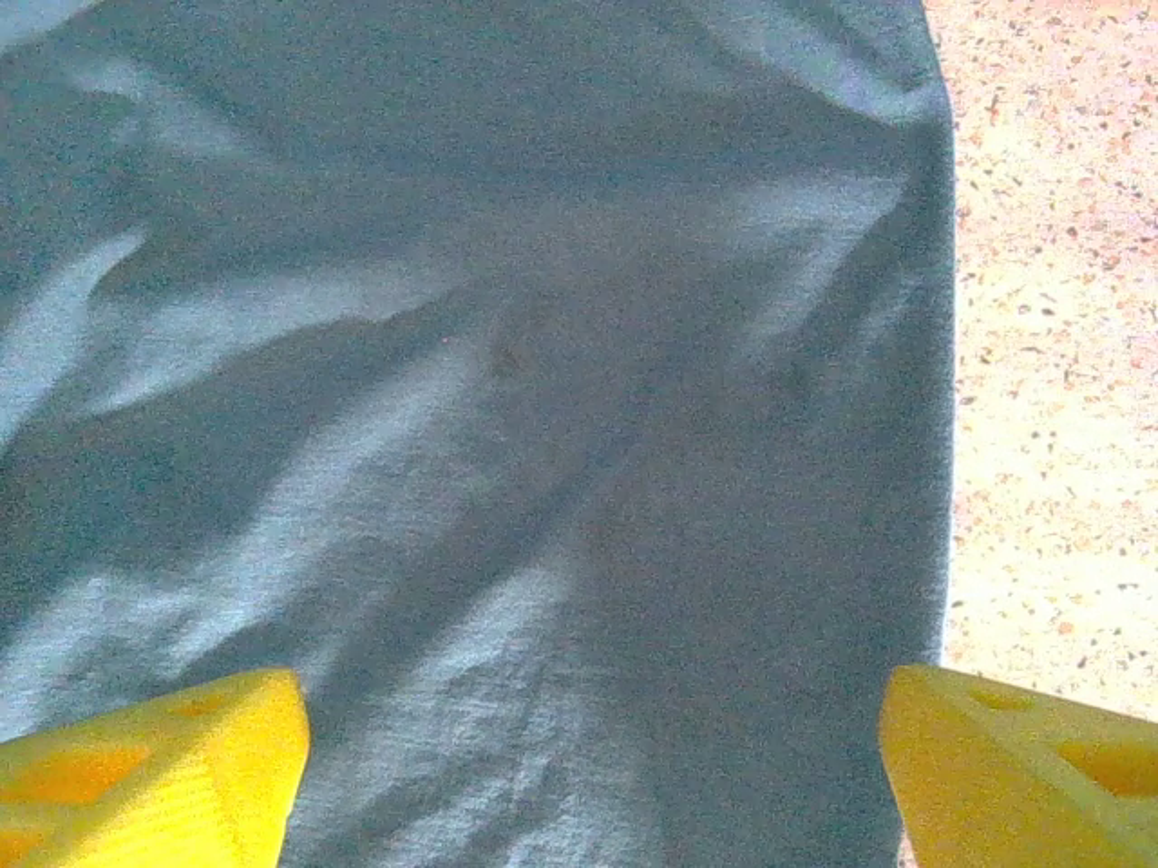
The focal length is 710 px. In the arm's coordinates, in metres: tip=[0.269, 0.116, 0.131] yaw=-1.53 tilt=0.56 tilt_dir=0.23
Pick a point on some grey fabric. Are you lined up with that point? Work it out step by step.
Grey fabric: pixel (476, 360)
Where the gripper would land: (636, 593)
Error right in the picture ≈ -0.049 m
Error up in the picture ≈ 0.072 m
Picture right, in the arm's axes = (cos(yaw), sin(yaw)) = (cos(-1.53), sin(-1.53)) = (0.041, -0.999)
Picture up, in the arm's axes = (-sin(yaw), cos(yaw)) = (0.999, 0.041)
Move = error right · picture right + error up · picture up = -0.049 · (0.041, -0.999) + 0.072 · (0.999, 0.041) = (0.070, 0.052) m
Target = tip + move = (0.269, 0.116) + (0.070, 0.052) = (0.339, 0.168) m
Length of the move = √(0.070² + 0.052²) = 0.087 m
Lined up (within 0.02 m)? 0.087 ≥ 0.02, so no
